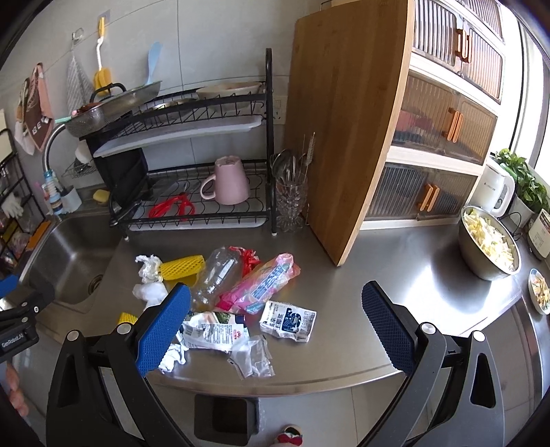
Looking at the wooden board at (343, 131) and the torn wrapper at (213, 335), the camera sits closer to the torn wrapper.
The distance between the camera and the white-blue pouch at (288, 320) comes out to 31.4 centimeters.
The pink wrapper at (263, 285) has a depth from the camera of 34.4 centimeters.
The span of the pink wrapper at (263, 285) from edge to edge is 5.5 centimeters.
